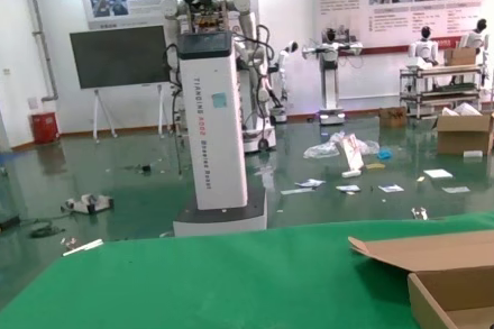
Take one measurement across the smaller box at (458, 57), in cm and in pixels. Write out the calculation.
Actual size ≈ 36.3 cm
Edges: (445, 57), (475, 57)
Apparent size = 475 - 445 = 30 px
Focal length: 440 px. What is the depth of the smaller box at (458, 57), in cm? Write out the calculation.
Distance from the camera = focal length · actual size / apparent size = 440 · 36.3 / 30 = 532.4 cm
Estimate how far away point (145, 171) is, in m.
4.713
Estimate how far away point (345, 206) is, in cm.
324.1
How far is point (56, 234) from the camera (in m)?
3.260
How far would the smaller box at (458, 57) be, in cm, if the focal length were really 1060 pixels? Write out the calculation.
Distance from the camera = focal length · actual size / apparent size = 1060 · 36.3 / 30 = 1282.6 cm
